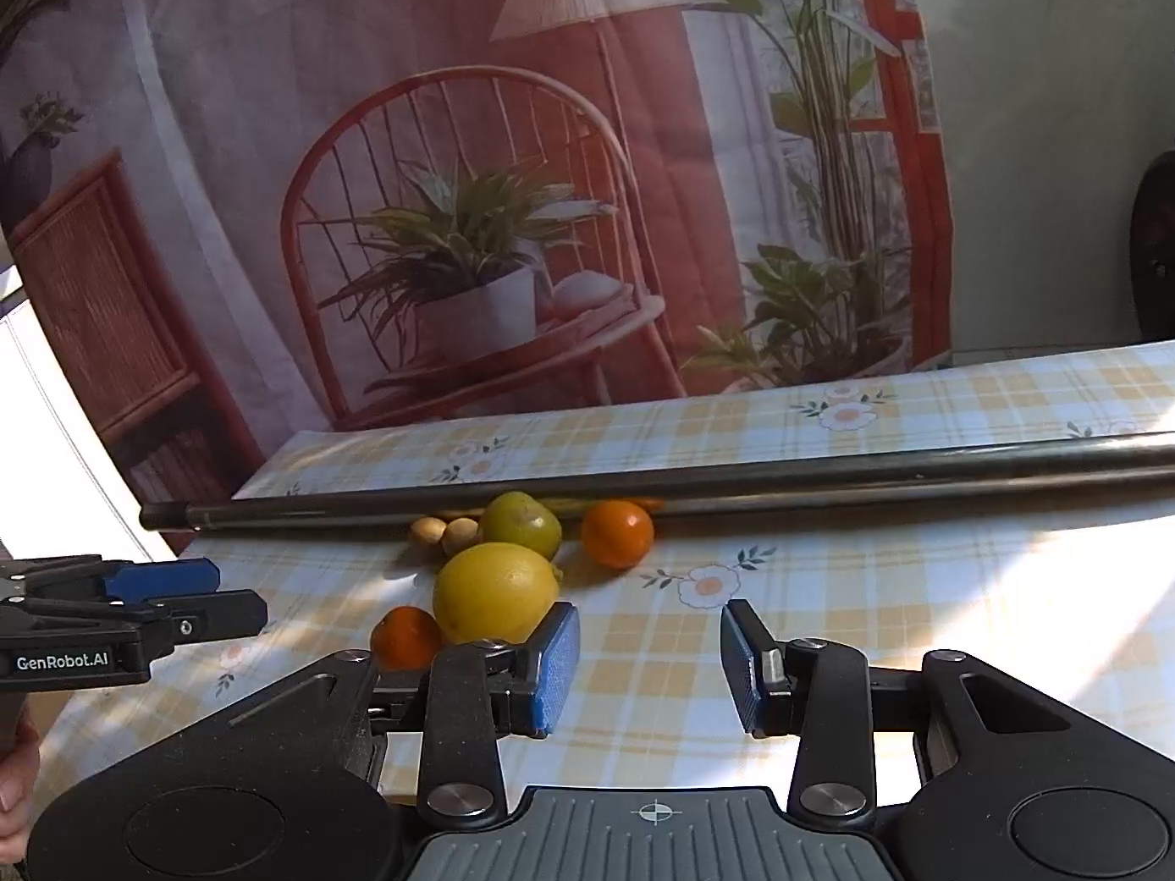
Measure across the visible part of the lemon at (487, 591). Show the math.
Actual span ≈ 6.1 cm
Edge pixels: (433, 591), (558, 593)
Apparent span = √((558 − 433)² + (593 − 591)²) = 125 px
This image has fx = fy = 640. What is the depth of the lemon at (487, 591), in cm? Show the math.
Distance from the camera = focal length × actual span / apparent span = 640 × 6.1 / 125 = 31.2 cm
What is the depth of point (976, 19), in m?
0.890
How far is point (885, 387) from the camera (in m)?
0.429
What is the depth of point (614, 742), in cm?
25.2
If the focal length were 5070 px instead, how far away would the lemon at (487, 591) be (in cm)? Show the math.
Distance from the camera = focal length × actual span / apparent span = 5070 × 6.1 / 125 = 247.4 cm
